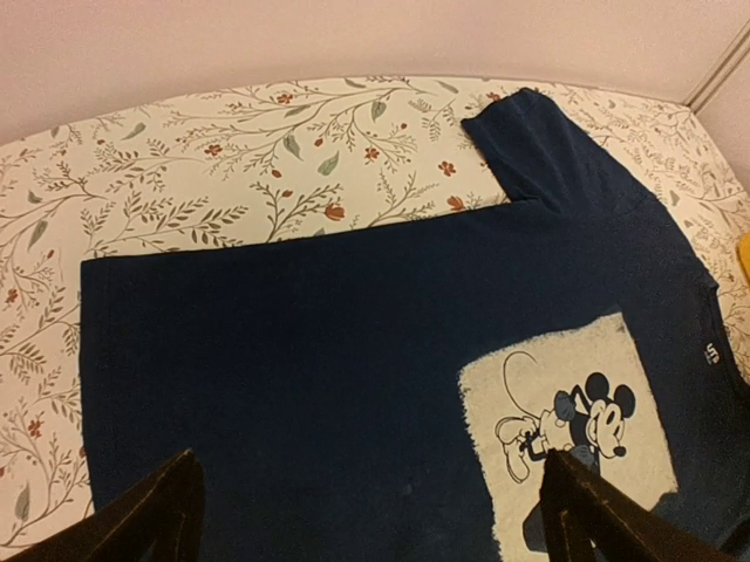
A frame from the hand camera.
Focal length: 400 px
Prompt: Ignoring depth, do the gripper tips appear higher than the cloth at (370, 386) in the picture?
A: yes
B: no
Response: B

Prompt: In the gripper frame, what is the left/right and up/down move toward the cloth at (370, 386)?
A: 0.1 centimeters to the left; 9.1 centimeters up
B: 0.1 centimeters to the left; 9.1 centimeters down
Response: B

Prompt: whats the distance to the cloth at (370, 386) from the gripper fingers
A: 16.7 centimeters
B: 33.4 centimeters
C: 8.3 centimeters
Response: A

